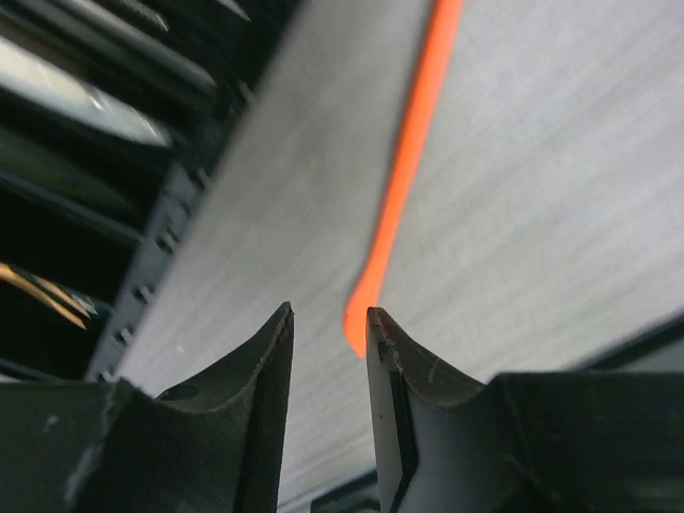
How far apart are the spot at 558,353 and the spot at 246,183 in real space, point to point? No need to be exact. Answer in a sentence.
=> The distance from the spot at 558,353 to the spot at 246,183 is 19cm.
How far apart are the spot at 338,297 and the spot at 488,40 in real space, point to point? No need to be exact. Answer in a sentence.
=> The distance from the spot at 338,297 to the spot at 488,40 is 13cm.
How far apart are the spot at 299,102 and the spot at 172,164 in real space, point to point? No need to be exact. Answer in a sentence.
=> The distance from the spot at 299,102 to the spot at 172,164 is 5cm.
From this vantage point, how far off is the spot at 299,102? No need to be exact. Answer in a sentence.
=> The distance between the lens and the spot at 299,102 is 15cm.
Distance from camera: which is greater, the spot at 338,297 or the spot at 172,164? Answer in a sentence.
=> Of the spot at 338,297 and the spot at 172,164, the one sitting further away is the spot at 338,297.
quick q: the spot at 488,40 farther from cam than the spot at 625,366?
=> No
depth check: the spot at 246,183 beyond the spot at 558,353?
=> No
